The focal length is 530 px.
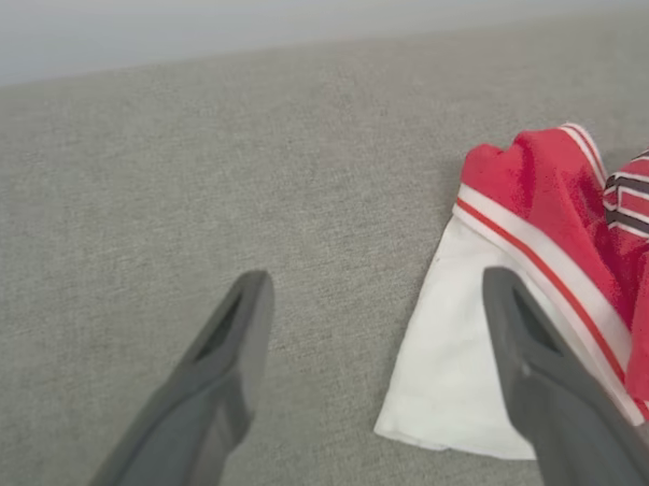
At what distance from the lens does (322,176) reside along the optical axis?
292 mm

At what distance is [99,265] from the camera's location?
10.57 inches

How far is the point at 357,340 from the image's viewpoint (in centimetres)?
24.1

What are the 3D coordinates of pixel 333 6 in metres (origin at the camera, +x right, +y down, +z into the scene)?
(0.007, -0.211, 0.461)

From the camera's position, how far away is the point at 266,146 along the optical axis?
306mm

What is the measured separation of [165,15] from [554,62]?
306 mm

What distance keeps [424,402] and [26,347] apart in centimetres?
17.3

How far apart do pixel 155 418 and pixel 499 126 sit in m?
0.283

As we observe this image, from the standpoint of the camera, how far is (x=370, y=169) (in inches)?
11.57

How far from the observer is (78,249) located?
273 millimetres

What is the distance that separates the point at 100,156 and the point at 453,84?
21.7 cm

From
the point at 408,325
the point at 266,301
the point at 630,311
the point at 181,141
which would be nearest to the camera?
the point at 266,301

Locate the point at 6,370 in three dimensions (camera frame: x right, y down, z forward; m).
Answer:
(-0.134, 0.054, 0.244)

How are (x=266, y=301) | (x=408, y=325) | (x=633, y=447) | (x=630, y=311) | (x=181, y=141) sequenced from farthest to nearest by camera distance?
1. (x=181, y=141)
2. (x=408, y=325)
3. (x=630, y=311)
4. (x=266, y=301)
5. (x=633, y=447)

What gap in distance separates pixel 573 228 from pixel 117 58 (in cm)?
39.5

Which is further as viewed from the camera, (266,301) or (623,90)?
(623,90)

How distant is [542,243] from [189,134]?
205mm

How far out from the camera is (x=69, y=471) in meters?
0.222

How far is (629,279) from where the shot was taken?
0.207m

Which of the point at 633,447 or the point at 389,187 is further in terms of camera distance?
the point at 389,187

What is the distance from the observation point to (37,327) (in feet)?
0.830

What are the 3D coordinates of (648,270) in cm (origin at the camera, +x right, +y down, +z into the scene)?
(12.3, 1.1, 19.1)
